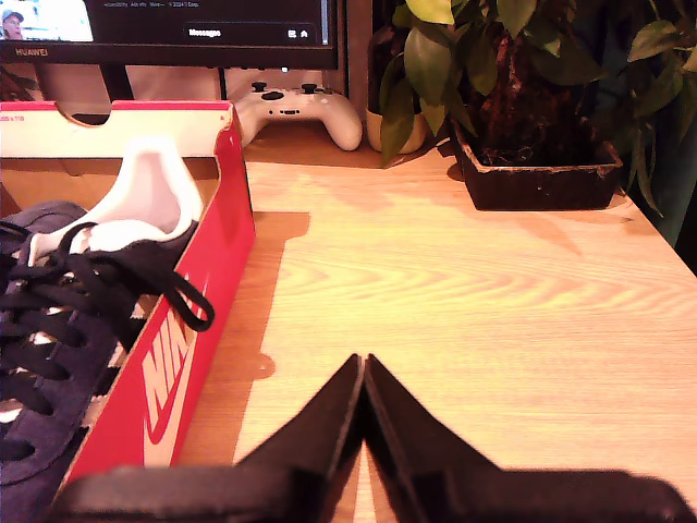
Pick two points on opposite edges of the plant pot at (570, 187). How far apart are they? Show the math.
True size: about 13.2 cm
Edge pixels: (459, 163), (615, 186)
Size in pixels = sqrt((615 - 459)^2 + (186 - 163)^2) = 158 px
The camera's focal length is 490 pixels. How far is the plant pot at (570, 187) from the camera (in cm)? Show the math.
Distance from the camera = focal length * true size / size in pixels = 490 * 13.2 / 158 = 40.9 cm
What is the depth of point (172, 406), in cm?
23.3
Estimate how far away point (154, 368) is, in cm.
20.7
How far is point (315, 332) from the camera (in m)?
0.320
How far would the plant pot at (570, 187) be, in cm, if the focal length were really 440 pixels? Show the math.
Distance from the camera = focal length * true size / size in pixels = 440 * 13.2 / 158 = 36.8 cm
